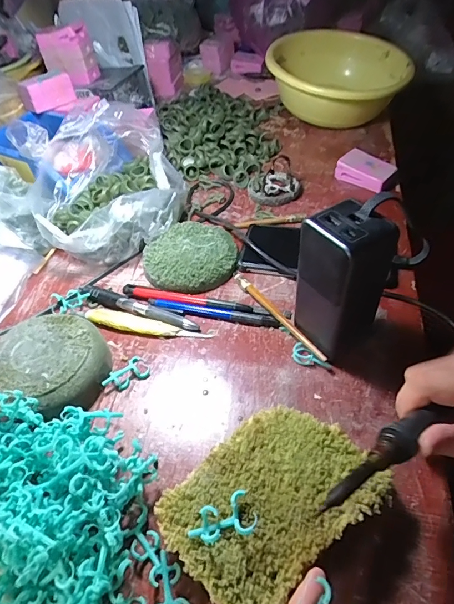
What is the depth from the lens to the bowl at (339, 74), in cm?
68.2
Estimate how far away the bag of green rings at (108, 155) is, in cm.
49.4
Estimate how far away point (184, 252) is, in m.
0.445
